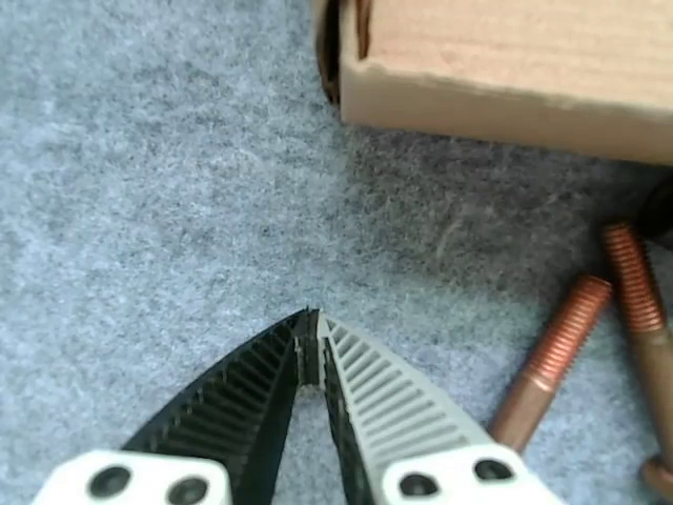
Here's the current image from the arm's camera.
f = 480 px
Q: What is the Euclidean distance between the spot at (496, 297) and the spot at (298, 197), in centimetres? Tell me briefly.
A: Close to 5.3 cm.
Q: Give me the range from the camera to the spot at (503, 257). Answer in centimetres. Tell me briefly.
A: About 11.3 cm.
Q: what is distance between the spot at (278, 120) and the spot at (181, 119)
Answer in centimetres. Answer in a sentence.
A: My estimate is 2.2 cm.
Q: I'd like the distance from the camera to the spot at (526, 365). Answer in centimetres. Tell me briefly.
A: Roughly 11.4 cm.
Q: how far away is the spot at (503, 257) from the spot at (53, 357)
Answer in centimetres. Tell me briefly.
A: 11.1 cm
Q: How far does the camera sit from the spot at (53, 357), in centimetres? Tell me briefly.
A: Depth: 11.7 cm.
